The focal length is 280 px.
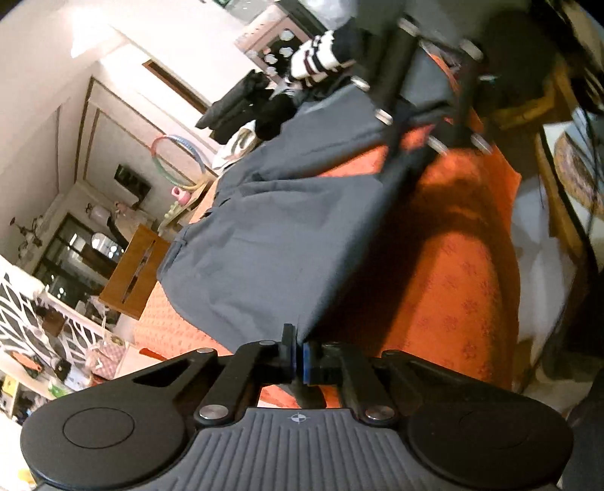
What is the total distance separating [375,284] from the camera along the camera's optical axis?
21.9 cm

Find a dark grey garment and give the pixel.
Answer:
[283, 234]

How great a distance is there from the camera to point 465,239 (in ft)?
0.61

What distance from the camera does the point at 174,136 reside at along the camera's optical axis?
2.82 m

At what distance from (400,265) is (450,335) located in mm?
72

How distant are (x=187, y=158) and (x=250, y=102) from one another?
9.014 feet

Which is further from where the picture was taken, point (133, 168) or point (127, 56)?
point (133, 168)

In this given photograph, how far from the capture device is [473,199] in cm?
20.0

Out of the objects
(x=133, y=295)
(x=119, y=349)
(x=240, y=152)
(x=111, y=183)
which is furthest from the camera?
(x=111, y=183)

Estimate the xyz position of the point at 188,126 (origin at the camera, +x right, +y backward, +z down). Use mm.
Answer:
(-1209, -2712, -1492)

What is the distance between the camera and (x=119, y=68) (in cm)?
202.2

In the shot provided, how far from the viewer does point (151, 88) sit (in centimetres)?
235.7

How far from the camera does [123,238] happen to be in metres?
4.54

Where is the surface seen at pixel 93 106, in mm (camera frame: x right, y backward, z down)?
(-2653, -2529, -2004)

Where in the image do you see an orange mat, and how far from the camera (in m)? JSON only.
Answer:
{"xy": [453, 283], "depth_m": 0.175}

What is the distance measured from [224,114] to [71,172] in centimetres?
481.7

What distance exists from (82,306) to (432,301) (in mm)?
3983

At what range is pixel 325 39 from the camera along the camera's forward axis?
0.57m

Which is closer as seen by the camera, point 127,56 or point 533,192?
point 533,192
